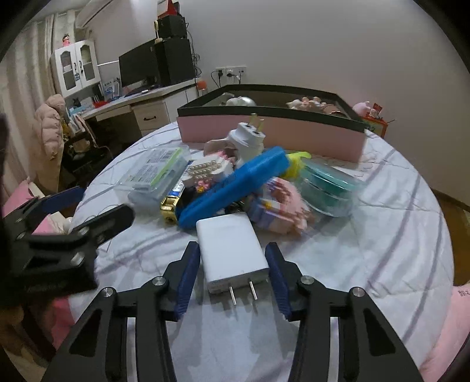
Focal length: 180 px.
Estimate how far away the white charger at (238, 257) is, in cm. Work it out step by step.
Real size ≈ 3.7 cm
Endpoints: (202, 265), (263, 252)
Apparent size = sqrt((263 - 202)^2 + (265 - 252)^2) = 62 px
Distance from the camera = focal length * real size / apparent size = 180 * 3.7 / 62 = 10.7 cm
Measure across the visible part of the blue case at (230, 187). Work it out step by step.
Real size ≈ 2.0 cm
Endpoints: (225, 178), (239, 200)
Apparent size = sqrt((239 - 225)^2 + (200 - 178)^2) = 26 px
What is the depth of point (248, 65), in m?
1.056
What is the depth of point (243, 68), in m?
1.083
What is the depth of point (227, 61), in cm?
107.3
